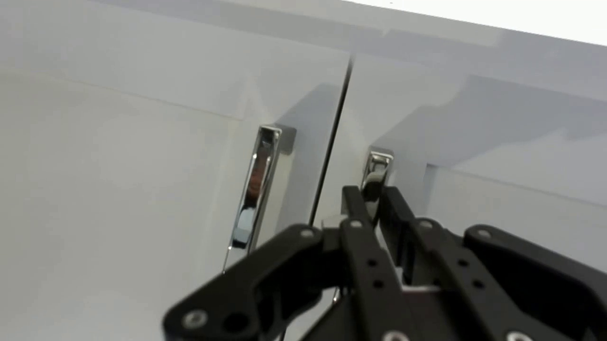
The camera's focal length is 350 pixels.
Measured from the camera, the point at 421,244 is 11.3cm away.
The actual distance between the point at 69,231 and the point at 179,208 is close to 8.3cm.
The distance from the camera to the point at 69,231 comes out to 24.1cm.
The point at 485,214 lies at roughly 20.0cm from the camera.
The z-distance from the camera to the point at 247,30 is 23.8cm.
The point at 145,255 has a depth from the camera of 23.2cm.
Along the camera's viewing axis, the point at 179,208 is 23.0cm out.
